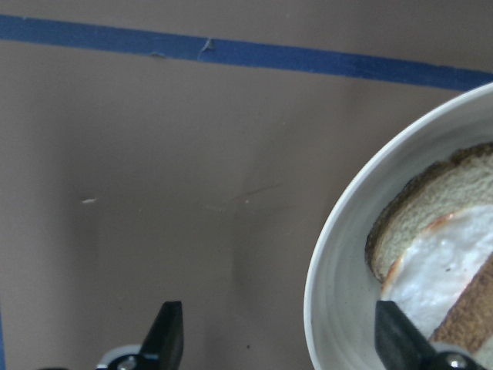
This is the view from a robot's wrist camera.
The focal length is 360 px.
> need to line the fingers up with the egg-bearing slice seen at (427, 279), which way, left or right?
From what I can see, right.
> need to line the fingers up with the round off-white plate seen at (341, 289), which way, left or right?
From what I can see, right.
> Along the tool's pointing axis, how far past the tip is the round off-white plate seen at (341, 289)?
Around 1.9 centimeters forward.
